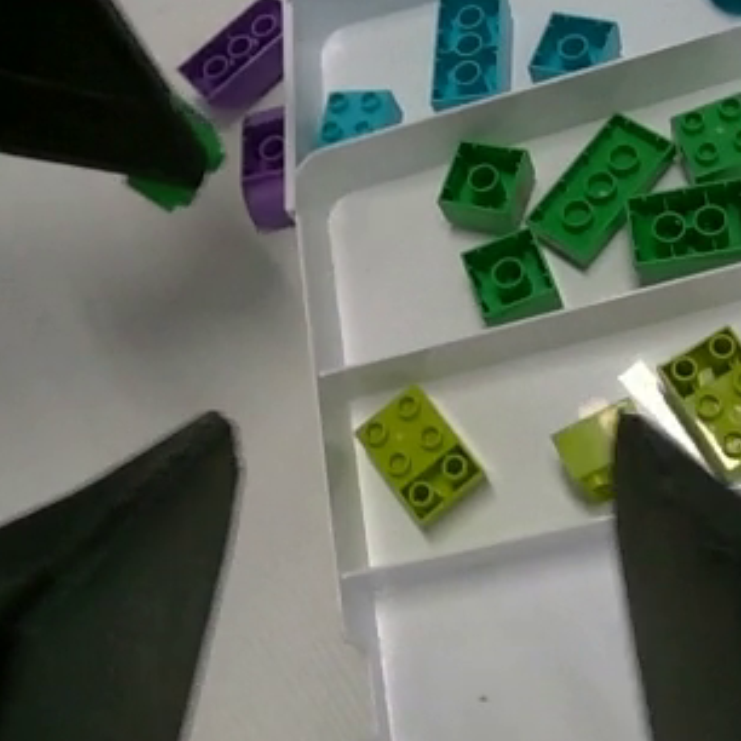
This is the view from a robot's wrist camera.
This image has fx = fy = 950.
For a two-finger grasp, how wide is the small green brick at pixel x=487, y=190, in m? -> 0.036
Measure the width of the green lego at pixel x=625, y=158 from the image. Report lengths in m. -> 0.030
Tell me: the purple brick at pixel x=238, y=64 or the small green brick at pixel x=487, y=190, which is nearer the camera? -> small green brick
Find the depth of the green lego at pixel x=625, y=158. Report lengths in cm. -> 40.4
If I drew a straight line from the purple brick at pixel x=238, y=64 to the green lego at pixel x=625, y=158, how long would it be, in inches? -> 8.2
